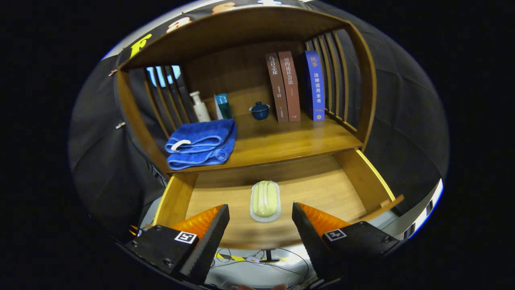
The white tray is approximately 7.1 centimetres in width.
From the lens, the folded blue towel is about 29.8 centimetres away.
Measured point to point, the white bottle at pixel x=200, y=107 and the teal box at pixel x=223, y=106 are 8.8 centimetres apart.
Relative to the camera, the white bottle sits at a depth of 40.6 centimetres.
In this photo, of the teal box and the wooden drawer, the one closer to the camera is the wooden drawer.
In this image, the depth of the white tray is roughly 28.6 centimetres.
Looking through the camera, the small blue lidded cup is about 44.0 centimetres away.
